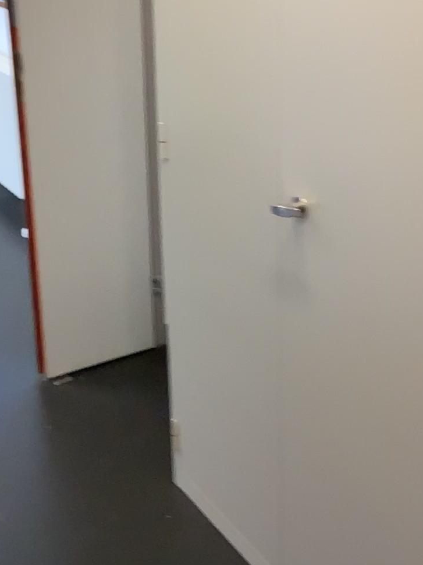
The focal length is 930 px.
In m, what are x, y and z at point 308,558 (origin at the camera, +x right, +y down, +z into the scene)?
(0.20, 0.57, 1.99)

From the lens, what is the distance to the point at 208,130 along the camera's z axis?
1.93 m

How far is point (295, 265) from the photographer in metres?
1.76

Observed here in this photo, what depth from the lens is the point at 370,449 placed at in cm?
170

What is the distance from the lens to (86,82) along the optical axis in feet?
9.08

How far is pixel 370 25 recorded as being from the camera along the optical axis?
142 centimetres

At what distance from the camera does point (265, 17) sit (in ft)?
5.42

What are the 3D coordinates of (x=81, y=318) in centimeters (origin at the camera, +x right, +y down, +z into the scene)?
(-42, 11, 304)

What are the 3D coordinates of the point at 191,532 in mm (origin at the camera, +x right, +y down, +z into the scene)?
(-50, 608, 2348)

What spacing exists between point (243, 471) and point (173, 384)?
13.0 inches

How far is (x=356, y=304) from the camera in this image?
1.63m

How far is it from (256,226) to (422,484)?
57cm

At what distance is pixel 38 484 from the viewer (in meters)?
2.54

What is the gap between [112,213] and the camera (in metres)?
2.99
